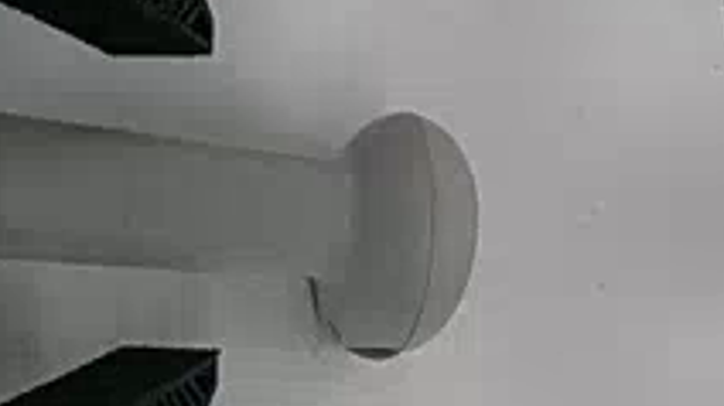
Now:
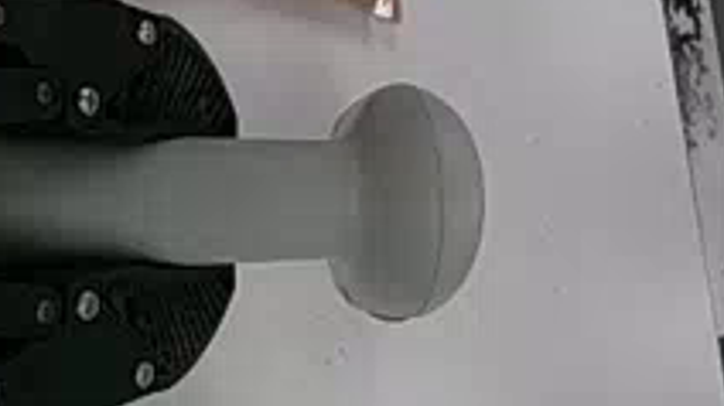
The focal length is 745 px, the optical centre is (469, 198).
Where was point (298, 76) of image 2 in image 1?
out of view
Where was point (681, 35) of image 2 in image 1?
hidden
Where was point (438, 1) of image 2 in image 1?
out of view
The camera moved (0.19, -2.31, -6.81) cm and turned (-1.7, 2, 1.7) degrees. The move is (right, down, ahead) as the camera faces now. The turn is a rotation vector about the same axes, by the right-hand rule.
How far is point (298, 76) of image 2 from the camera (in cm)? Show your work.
Same point in image 1: out of view, so can't triangulate
Depth by eye ~ 32.4 cm
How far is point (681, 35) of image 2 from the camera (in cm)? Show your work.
Same point in image 1: hidden, so can't triangulate
Depth by eye ~ 253.0 cm
